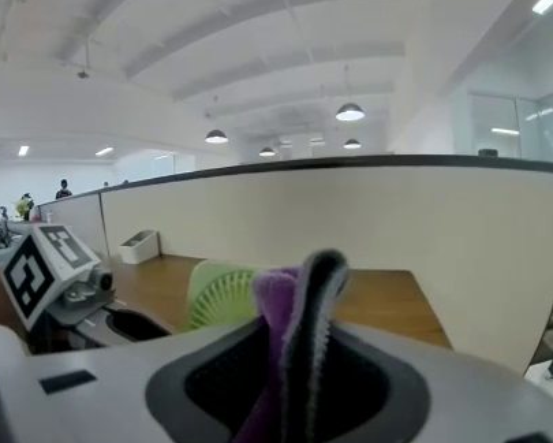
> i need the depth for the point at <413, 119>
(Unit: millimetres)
The point at <413, 119> sits about 3327 millimeters away.
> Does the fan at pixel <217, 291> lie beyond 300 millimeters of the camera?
no
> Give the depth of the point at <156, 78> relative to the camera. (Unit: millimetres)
3771 millimeters from the camera.
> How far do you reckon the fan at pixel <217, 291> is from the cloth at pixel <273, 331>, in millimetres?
Just about 99 millimeters.
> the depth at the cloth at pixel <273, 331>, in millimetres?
Around 94 millimeters.
